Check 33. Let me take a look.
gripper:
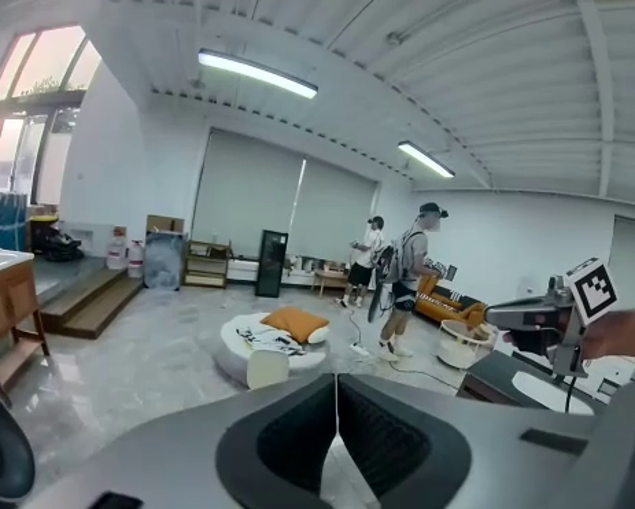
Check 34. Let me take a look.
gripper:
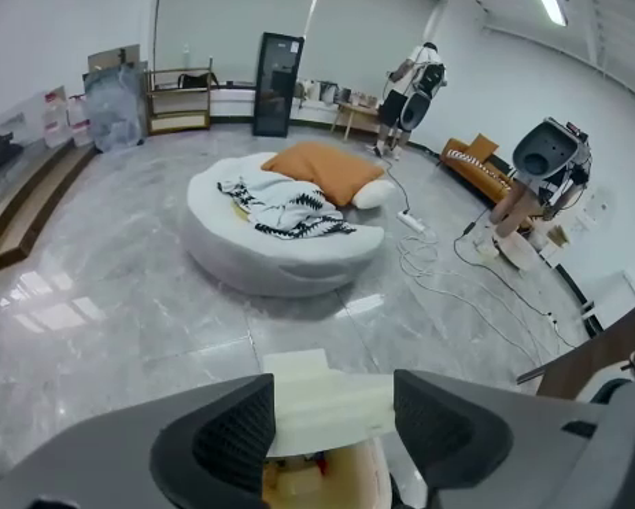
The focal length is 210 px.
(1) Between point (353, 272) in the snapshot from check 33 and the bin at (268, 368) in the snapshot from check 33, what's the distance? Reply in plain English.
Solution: A straight line from point (353, 272) in the snapshot from check 33 to the bin at (268, 368) in the snapshot from check 33 would be 2.91 m long.
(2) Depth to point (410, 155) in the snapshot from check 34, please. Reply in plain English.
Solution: Measured from the camera, point (410, 155) in the snapshot from check 34 is 3.01 m away.
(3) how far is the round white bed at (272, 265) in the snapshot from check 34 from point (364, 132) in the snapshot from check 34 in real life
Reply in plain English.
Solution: The distance separating point (364, 132) in the snapshot from check 34 and the round white bed at (272, 265) in the snapshot from check 34 is roughly 3.47 m.
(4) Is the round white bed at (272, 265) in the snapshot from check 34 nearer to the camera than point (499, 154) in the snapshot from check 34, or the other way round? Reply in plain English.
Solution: Between point (499, 154) in the snapshot from check 34 and the round white bed at (272, 265) in the snapshot from check 34, the one that comes first in depth is the round white bed at (272, 265) in the snapshot from check 34.
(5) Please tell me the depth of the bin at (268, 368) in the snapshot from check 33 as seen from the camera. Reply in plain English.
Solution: The bin at (268, 368) in the snapshot from check 33 sits 0.84 m from the camera.
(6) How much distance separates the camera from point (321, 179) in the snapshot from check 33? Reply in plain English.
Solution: Judging by eye, point (321, 179) in the snapshot from check 33 is 4.06 m from the camera.
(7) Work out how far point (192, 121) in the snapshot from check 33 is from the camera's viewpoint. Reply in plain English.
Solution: From the lens, point (192, 121) in the snapshot from check 33 is about 2.81 m away.
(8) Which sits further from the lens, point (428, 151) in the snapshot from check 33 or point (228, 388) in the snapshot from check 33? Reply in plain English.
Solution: Between point (228, 388) in the snapshot from check 33 and point (428, 151) in the snapshot from check 33, the one lying at greater depth is point (428, 151) in the snapshot from check 33.
